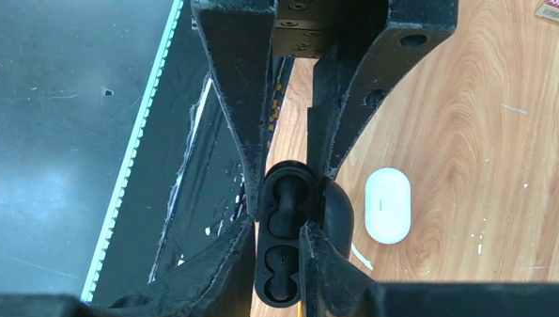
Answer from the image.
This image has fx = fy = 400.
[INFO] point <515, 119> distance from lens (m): 0.36
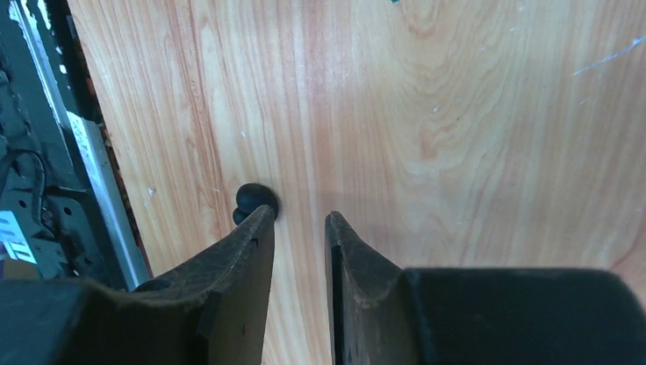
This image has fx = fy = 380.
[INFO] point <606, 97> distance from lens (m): 0.13
